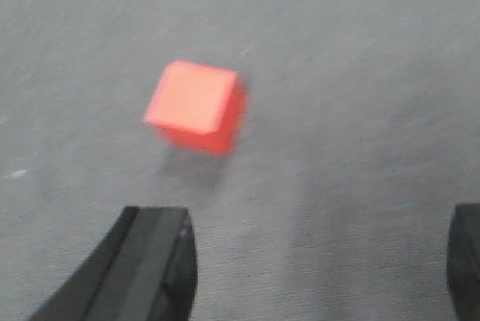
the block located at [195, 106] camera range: 305 mm.
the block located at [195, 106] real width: 51 mm.
